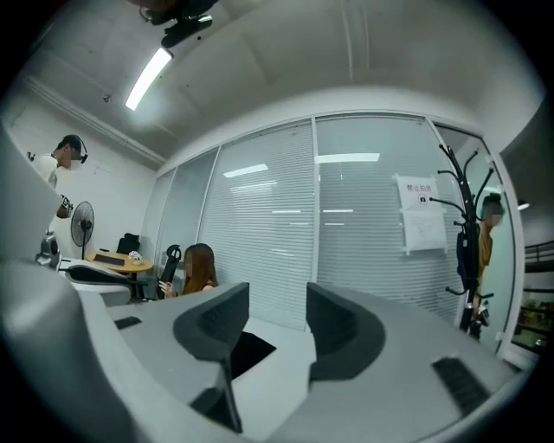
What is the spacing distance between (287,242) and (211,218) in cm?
73.8

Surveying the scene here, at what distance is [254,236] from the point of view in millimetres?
885

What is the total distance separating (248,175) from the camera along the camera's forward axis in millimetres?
1030

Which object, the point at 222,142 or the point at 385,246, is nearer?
the point at 385,246

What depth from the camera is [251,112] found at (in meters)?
1.237

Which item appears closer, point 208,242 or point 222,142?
point 208,242

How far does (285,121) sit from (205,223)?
1.167 metres

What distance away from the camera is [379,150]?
0.663 meters

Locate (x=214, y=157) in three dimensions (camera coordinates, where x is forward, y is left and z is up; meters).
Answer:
(1.307, 0.697, 0.714)

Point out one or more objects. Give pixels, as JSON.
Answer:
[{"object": "coat stand", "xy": [466, 216]}]

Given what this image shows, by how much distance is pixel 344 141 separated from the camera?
0.770 metres

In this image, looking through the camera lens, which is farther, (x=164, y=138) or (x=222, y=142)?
(x=164, y=138)

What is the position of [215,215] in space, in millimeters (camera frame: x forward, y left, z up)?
(1083, 527, 45)

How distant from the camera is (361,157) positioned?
2.318 ft

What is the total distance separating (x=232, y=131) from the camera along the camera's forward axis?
128.1 cm

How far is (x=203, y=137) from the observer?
1.540m

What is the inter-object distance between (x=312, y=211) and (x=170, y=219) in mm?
1768

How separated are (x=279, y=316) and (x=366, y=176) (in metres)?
1.011
